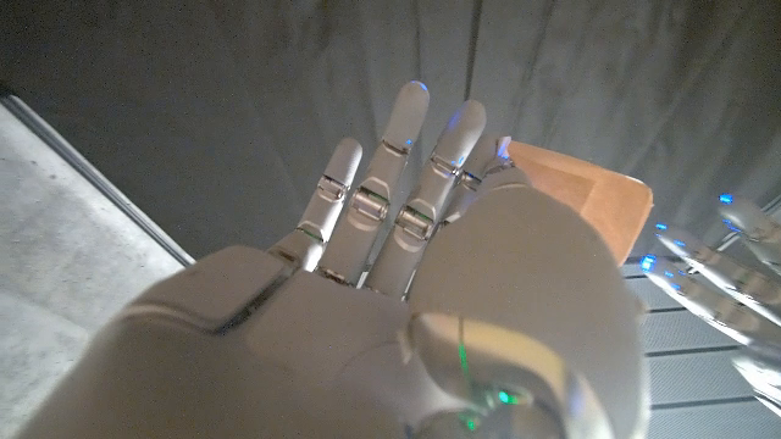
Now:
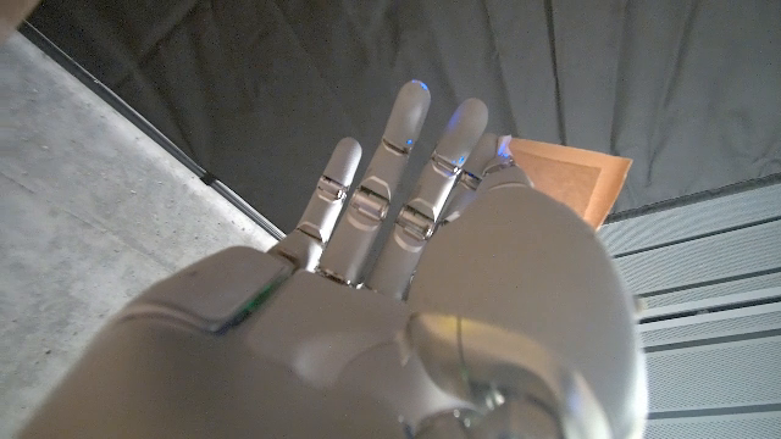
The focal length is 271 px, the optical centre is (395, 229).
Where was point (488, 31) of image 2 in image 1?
[417, 73]
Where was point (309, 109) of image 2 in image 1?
[198, 63]
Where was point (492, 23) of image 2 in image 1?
[421, 68]
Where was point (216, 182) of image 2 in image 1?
[12, 99]
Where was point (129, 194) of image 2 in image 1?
out of view
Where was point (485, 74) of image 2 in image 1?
hidden
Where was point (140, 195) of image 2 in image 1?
out of view
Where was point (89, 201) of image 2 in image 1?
out of view
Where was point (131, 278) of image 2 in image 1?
out of view
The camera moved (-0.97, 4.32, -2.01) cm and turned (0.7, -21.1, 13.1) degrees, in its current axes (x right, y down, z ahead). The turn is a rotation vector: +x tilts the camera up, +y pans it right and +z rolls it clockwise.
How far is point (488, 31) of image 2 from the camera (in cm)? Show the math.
Match in image 1: (417, 73)
Lens distortion: small, but non-square pixels can throw off triangulation
Estimated depth: about 44.5 cm
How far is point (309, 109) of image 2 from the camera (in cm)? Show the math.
Match in image 1: (198, 63)
Lens distortion: small, but non-square pixels can throw off triangulation
Estimated depth: about 54.5 cm
